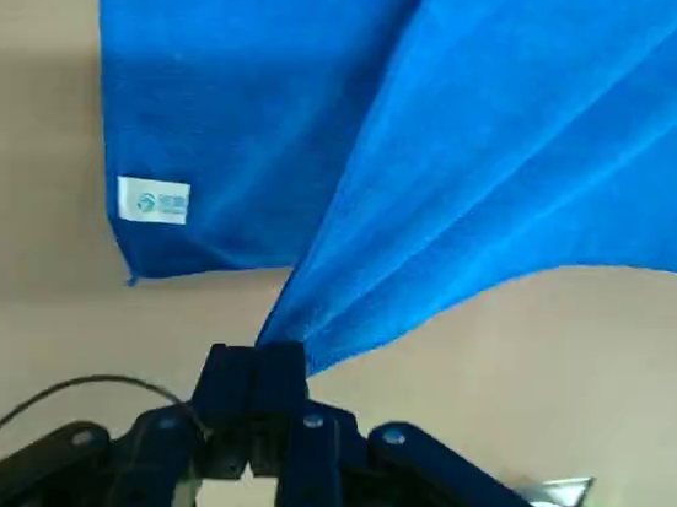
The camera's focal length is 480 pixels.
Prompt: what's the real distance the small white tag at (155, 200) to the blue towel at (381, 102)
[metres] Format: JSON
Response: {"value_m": 0.121}

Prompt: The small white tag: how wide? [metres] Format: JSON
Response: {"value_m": 0.022}

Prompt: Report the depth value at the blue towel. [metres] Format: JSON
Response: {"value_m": 0.229}

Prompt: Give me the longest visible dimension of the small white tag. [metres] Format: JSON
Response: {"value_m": 0.034}

